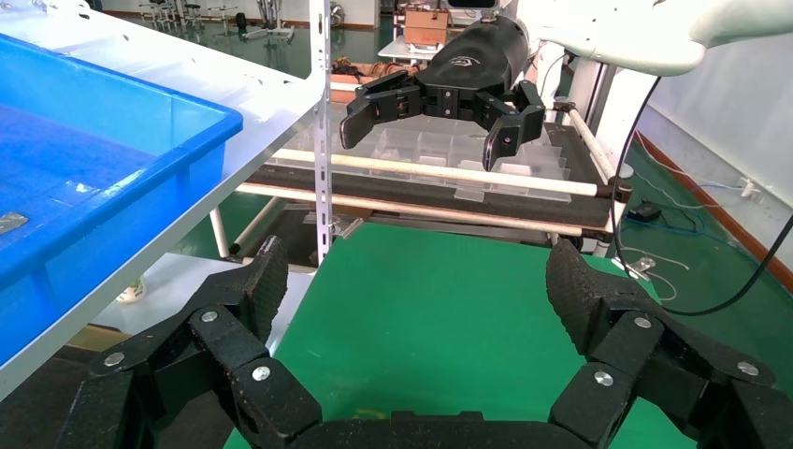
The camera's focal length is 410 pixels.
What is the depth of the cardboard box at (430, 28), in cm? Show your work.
Physical size ≈ 31.8 cm
Edge pixels: (405, 28), (447, 28)
Size in pixels = 447 − 405 = 42 px
Distance = focal length × physical size ÷ size in pixels = 410 × 31.8 ÷ 42 = 310.4 cm
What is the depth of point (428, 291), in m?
0.70
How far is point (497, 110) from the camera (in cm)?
29.3
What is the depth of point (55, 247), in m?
0.20
